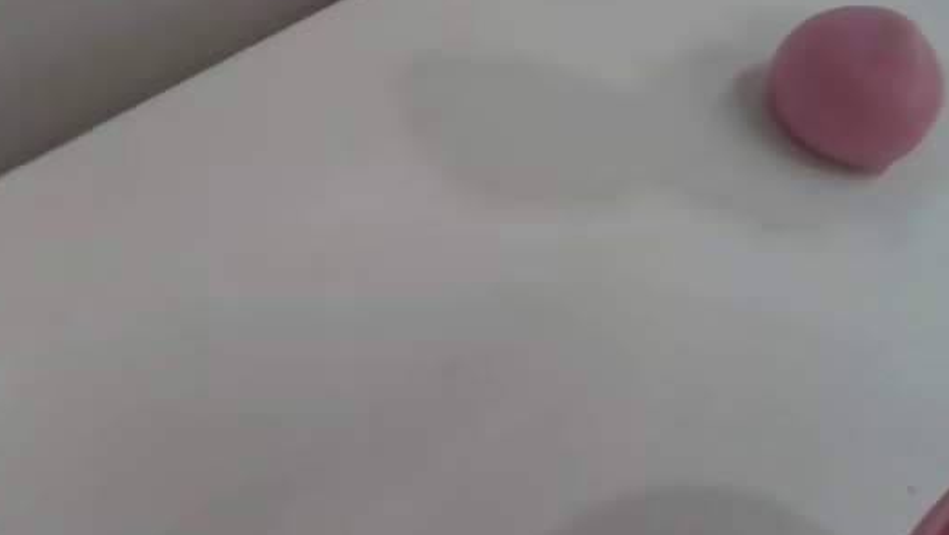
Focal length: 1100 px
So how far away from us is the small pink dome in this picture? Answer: ~0.42m
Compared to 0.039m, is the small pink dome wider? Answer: yes
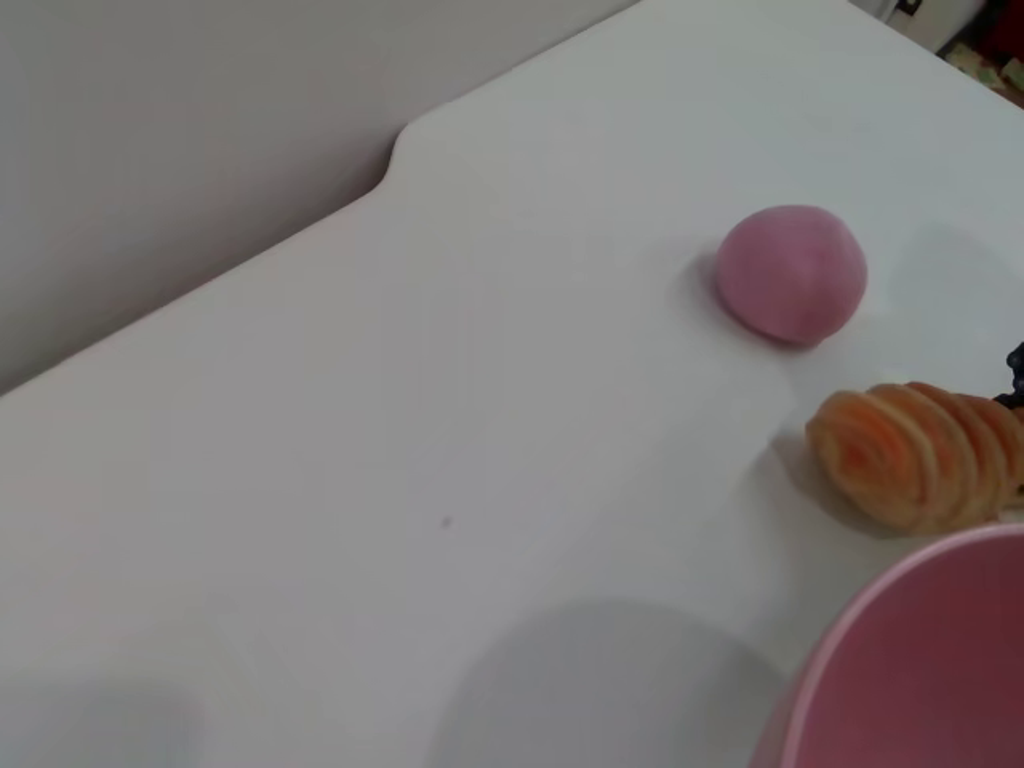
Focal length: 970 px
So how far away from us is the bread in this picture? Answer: ~0.36m
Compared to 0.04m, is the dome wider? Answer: yes
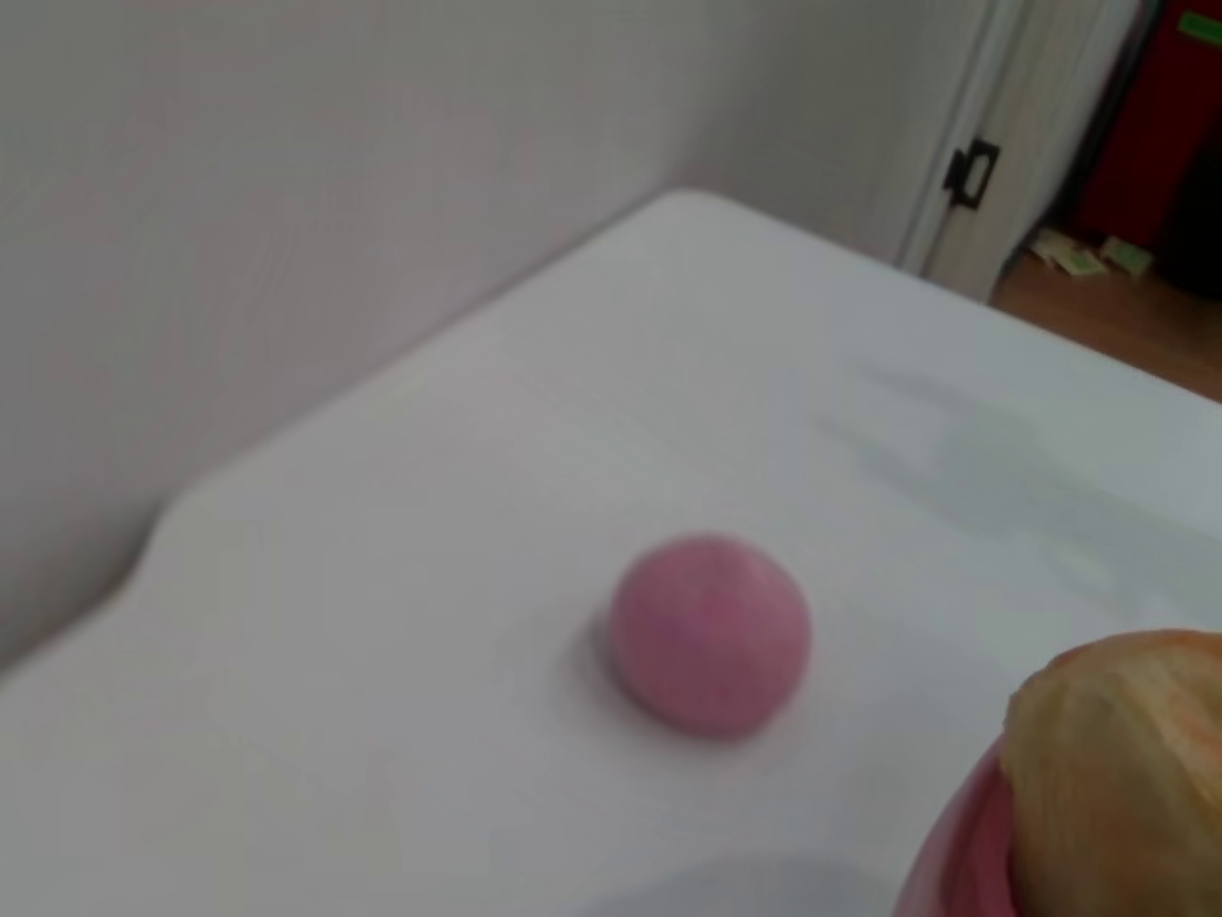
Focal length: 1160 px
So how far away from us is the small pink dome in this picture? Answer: ~0.35m
